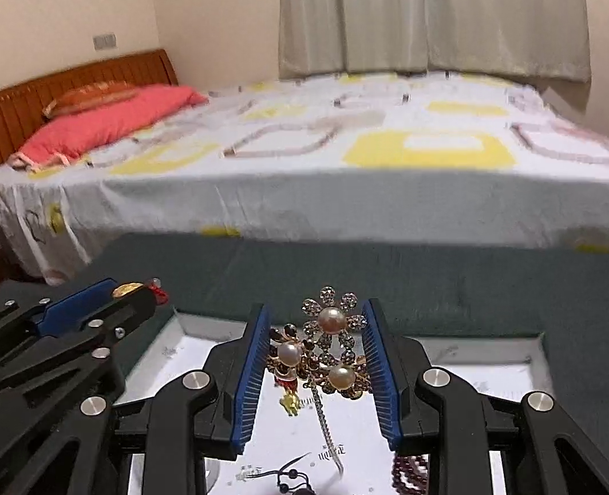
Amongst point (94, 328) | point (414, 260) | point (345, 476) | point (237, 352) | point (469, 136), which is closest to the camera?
point (237, 352)

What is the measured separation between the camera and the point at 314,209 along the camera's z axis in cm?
49.6

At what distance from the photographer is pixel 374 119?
721 millimetres

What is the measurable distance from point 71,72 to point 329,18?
135.0 centimetres

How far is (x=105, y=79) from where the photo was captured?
1.509m

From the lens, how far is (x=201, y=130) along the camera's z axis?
931mm

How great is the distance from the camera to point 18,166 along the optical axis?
95.2 cm

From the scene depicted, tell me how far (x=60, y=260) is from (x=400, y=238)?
886mm

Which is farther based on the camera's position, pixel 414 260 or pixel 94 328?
pixel 414 260

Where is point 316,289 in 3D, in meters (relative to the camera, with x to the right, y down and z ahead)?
(0.014, 0.048, 0.393)

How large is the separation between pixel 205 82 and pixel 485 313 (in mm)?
2133

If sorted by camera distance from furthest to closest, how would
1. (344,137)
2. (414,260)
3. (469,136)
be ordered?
(344,137) → (469,136) → (414,260)

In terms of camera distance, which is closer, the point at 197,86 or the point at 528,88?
the point at 528,88

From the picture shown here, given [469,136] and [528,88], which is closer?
[469,136]

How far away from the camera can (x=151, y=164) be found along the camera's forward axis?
0.691 m

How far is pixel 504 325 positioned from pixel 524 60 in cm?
160.4

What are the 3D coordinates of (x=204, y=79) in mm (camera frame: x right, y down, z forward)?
(-639, -1039, 1955)

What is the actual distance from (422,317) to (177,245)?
388 millimetres

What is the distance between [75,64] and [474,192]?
1.940 metres

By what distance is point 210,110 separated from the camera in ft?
4.301

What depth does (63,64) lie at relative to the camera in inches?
51.09

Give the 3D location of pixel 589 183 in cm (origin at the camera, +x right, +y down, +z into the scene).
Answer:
(37.4, -7.8, 34.2)

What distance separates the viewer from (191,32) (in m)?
1.804
